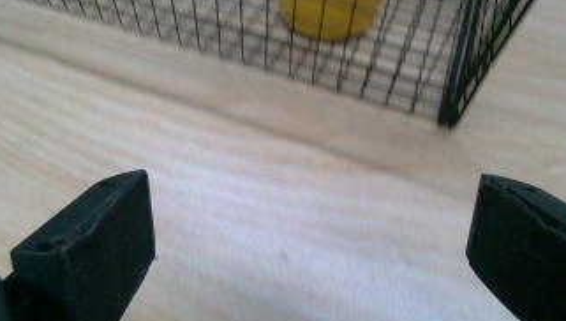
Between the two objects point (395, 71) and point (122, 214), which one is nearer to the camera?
point (122, 214)

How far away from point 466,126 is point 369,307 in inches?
4.24

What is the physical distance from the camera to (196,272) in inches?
5.48

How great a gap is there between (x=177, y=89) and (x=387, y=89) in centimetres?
11.0

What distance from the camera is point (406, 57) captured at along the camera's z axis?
22.1 cm

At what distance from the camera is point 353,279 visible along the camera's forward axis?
0.140m

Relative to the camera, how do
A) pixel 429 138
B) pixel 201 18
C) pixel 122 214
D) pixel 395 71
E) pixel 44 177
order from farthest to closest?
pixel 201 18
pixel 395 71
pixel 429 138
pixel 44 177
pixel 122 214

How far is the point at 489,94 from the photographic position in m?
0.206

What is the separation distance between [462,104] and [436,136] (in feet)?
0.075

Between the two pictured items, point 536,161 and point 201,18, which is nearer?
point 536,161

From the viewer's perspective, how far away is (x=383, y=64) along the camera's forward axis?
21.7 centimetres

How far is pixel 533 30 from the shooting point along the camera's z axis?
24.6cm

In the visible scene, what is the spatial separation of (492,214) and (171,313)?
10.5 centimetres

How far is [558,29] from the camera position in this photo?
248 millimetres

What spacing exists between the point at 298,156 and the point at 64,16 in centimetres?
17.5

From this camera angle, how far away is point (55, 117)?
18.4cm

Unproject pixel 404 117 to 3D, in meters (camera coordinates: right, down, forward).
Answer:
(0.061, -0.021, 0.193)

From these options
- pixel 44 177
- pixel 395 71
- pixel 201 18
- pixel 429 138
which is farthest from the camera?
pixel 201 18

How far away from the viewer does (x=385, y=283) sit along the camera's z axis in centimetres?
14.0

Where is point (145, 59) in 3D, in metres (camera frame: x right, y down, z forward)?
(-0.076, -0.056, 0.213)

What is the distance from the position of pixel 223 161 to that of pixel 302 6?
100 mm

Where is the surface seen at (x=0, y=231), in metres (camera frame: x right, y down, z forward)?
(-0.110, 0.028, 0.145)

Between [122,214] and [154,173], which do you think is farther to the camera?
[154,173]
